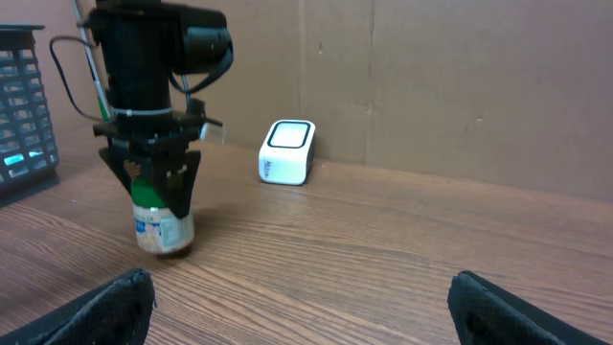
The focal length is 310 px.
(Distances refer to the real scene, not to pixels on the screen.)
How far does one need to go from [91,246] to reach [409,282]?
41.8 centimetres

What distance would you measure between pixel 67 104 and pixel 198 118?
0.80 m

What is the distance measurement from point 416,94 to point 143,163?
0.46 metres

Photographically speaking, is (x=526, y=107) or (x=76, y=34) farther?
(x=76, y=34)

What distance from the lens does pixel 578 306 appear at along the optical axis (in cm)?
31.5

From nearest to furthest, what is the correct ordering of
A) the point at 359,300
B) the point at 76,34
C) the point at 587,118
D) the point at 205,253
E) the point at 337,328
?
the point at 337,328, the point at 359,300, the point at 205,253, the point at 587,118, the point at 76,34

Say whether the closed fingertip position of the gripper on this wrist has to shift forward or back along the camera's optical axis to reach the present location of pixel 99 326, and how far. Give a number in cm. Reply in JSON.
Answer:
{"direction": "back", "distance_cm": 2.4}

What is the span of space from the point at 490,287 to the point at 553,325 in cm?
1.7

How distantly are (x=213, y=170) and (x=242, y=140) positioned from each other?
0.15m

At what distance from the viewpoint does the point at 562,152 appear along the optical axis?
1.648 feet

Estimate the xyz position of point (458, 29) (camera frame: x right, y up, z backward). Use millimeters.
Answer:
(250, 229, -498)

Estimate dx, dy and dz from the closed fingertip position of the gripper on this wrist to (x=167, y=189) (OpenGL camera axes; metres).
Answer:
(-0.145, 0.016, -0.236)

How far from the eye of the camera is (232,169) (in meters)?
0.65

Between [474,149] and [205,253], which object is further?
[474,149]

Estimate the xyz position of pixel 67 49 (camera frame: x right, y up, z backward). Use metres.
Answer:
(-0.663, 0.342, -0.864)

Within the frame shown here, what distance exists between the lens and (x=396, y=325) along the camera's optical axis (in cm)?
30.0

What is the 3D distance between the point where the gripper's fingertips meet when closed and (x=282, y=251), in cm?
31.8

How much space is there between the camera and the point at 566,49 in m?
0.45

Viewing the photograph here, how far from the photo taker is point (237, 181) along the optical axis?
59.6cm

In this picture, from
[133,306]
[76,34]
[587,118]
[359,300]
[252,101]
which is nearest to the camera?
[133,306]

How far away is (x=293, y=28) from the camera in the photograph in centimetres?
61.0

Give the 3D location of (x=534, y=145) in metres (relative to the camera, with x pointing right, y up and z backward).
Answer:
(0.386, 0.043, -0.514)

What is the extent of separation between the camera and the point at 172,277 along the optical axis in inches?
14.37

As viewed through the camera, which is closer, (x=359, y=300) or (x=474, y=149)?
(x=359, y=300)

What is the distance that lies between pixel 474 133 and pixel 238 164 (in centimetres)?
46.4

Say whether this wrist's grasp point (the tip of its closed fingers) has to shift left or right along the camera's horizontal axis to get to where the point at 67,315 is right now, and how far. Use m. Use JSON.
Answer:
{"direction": "left", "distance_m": 0.049}

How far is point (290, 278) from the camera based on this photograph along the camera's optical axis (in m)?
0.36
